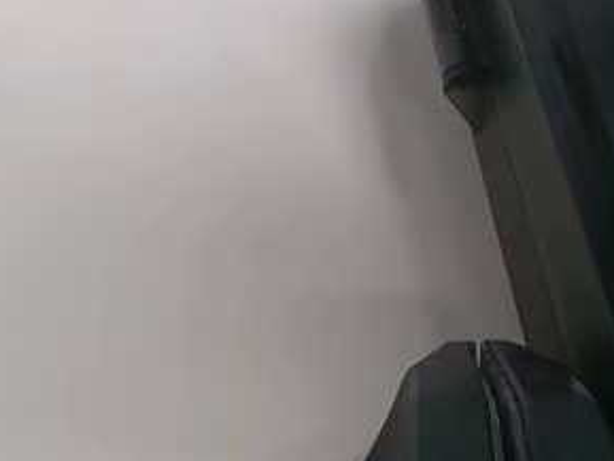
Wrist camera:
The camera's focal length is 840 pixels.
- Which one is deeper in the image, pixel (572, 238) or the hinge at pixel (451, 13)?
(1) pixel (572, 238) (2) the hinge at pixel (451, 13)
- (2) the hinge at pixel (451, 13)
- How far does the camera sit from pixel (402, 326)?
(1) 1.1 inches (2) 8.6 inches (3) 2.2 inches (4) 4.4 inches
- (4) 4.4 inches
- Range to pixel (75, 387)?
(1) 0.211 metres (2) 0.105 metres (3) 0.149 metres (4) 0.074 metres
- (2) 0.105 metres
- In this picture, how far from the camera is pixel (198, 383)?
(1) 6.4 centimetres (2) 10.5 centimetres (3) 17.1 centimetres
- (2) 10.5 centimetres
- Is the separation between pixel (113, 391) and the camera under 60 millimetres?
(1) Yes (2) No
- (2) No
